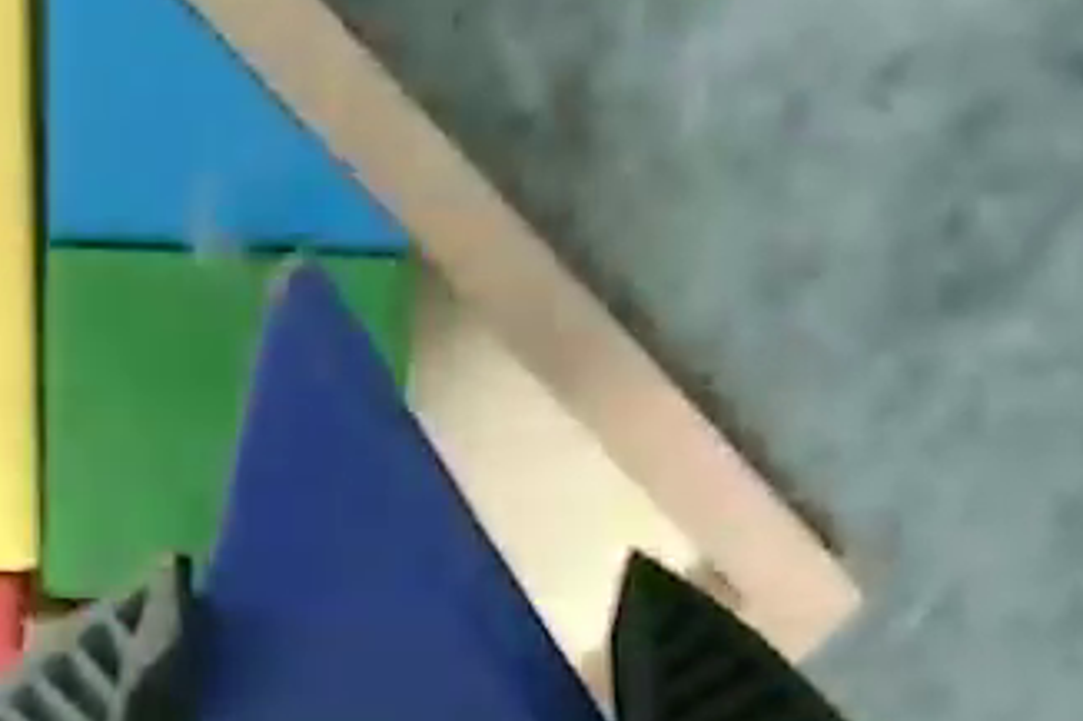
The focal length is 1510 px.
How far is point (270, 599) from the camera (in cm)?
12.2
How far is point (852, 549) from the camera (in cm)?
15.7
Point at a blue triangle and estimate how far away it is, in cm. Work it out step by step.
Position in the image: (400, 719)
Edges: (208, 585), (549, 639)
Span in pixels = sqrt((549 - 208)^2 + (639 - 585)^2) = 345 px
Physical span: about 2.8 cm
Depth = focal length * physical span / span in pixels = 1510 * 2.8 / 345 = 12.3 cm
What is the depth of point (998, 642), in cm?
16.0
